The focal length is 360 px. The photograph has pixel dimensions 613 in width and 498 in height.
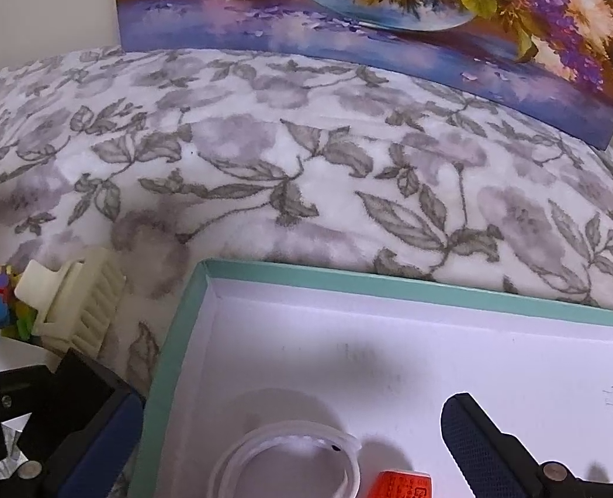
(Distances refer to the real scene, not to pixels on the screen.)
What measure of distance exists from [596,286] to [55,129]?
1.525 feet

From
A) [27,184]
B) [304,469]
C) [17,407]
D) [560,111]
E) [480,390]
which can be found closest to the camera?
[17,407]

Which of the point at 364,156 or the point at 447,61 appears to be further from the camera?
the point at 447,61

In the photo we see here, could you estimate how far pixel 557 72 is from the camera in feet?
0.868

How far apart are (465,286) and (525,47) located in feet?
0.871

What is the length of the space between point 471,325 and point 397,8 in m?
0.291

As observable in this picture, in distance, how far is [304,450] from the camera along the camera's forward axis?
0.430 feet

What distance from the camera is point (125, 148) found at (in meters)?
0.228

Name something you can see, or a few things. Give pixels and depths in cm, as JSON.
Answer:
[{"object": "teal-rimmed box lid", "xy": [433, 297], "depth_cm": 15.4}]

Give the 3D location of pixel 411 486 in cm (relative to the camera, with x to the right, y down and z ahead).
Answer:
(4.0, 8.5, 10.7)

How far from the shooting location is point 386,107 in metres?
0.276

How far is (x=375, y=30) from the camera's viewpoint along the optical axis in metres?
0.300

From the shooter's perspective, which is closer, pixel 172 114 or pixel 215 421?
pixel 215 421

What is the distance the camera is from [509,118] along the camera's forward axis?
298 millimetres

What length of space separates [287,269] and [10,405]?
0.411ft

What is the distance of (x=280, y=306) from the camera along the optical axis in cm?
16.9

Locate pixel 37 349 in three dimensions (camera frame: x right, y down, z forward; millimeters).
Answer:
(-122, 42, 125)

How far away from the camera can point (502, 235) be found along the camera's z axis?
20.7cm
